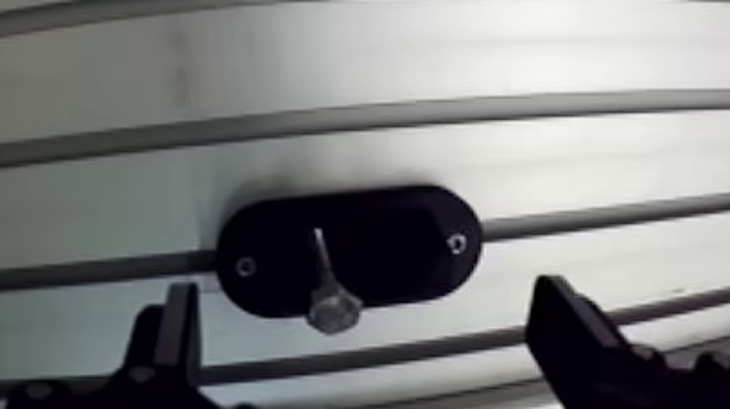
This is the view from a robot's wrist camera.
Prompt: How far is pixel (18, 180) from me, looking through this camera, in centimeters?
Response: About 23.6 centimeters.

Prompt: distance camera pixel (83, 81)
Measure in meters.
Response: About 0.233 meters.

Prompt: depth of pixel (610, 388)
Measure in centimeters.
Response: About 11.8 centimeters.

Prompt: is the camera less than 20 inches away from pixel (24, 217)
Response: Yep.

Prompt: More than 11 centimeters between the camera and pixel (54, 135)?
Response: Yep.

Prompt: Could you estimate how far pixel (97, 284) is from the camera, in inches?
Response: About 9.9 inches.

